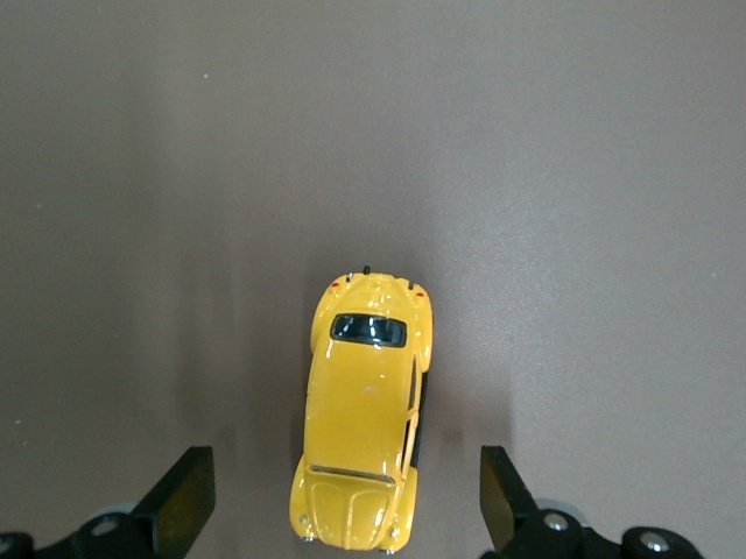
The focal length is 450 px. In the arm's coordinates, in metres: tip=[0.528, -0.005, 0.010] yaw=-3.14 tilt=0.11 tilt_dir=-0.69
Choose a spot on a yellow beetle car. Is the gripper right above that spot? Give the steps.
Yellow beetle car: at (353, 494)
Spot straight below the gripper: (348, 455)
Error right in the picture ≈ 0.003 m
Error up in the picture ≈ -0.012 m
Picture right, in the arm's axes = (cos(yaw), sin(yaw)) = (cos(-3.14), sin(-3.14)) = (-1.000, -0.002)
Picture up, in the arm's axes = (-sin(yaw), cos(yaw)) = (0.002, -1.000)
Move = error right · picture right + error up · picture up = 0.003 · (-1.000, -0.002) + (-0.012) · (0.002, -1.000) = (-0.003, 0.012) m
Goal = tip + move = (0.528, -0.005) + (-0.003, 0.012) = (0.525, 0.007) m
Length of the move = √((-0.003)² + 0.012²) = 0.012 m
Lined up (within 0.02 m)? 0.012 < 0.02, so yes
